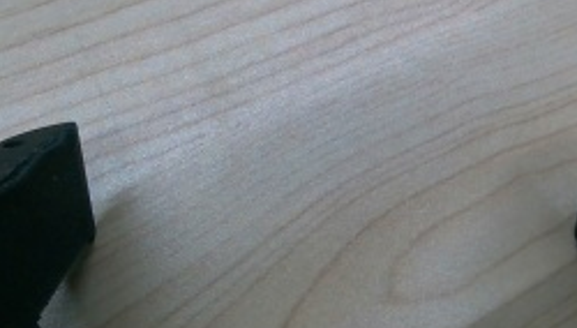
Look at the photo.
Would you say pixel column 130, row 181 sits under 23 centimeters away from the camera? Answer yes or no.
Yes.
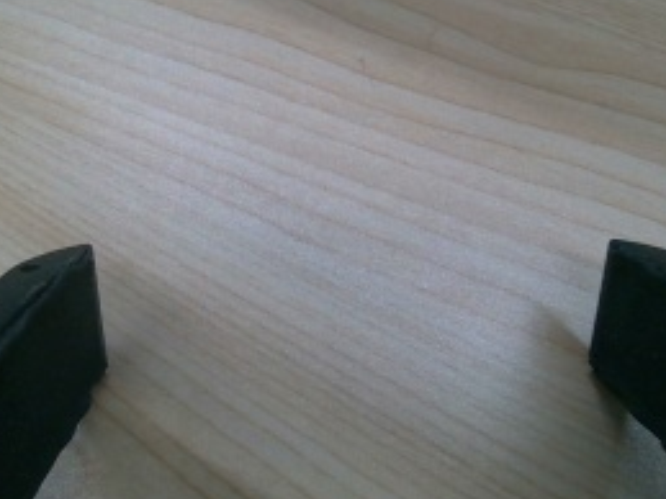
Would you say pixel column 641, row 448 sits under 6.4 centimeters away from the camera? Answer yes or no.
No.
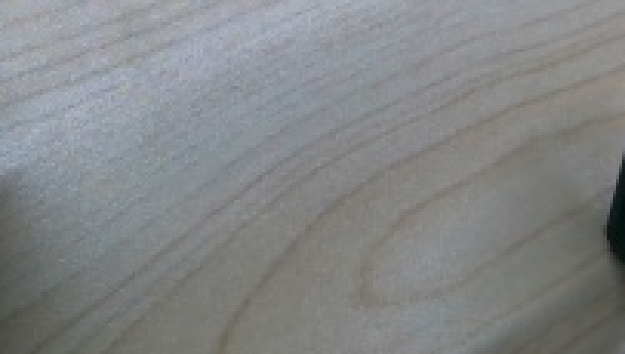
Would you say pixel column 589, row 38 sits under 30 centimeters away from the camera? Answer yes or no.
Yes.
